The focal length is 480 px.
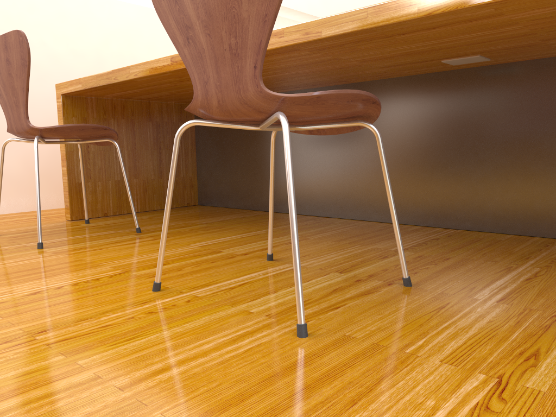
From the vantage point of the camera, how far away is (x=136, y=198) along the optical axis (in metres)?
2.40

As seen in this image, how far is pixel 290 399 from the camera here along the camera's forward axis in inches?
22.8

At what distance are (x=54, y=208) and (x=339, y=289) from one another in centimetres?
216

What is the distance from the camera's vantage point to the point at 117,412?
556 mm

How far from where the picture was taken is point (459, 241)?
1.51 m

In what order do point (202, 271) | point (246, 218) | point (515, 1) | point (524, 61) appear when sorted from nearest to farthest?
1. point (515, 1)
2. point (202, 271)
3. point (524, 61)
4. point (246, 218)

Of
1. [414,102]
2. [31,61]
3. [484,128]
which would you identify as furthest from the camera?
[31,61]

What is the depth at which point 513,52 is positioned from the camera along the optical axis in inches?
54.5

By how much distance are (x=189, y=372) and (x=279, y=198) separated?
1651 millimetres

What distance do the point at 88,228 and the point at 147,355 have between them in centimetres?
137

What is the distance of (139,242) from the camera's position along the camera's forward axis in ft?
5.30

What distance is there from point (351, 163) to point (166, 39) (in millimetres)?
1803

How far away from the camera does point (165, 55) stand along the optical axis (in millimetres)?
3151

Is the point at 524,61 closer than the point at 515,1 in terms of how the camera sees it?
No

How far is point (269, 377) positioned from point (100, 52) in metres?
2.67

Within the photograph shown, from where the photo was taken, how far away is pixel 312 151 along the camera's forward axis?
212 cm

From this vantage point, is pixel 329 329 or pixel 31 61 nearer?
pixel 329 329

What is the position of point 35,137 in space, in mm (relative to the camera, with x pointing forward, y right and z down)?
(1667, -841, -247)

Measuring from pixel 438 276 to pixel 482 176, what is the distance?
26.6 inches

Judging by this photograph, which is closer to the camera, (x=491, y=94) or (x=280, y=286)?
(x=280, y=286)

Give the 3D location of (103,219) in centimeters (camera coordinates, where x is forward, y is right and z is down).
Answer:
(221, -80, 5)

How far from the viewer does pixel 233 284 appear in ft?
3.55

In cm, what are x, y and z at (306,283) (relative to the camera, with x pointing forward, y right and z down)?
(108, 6, 17)
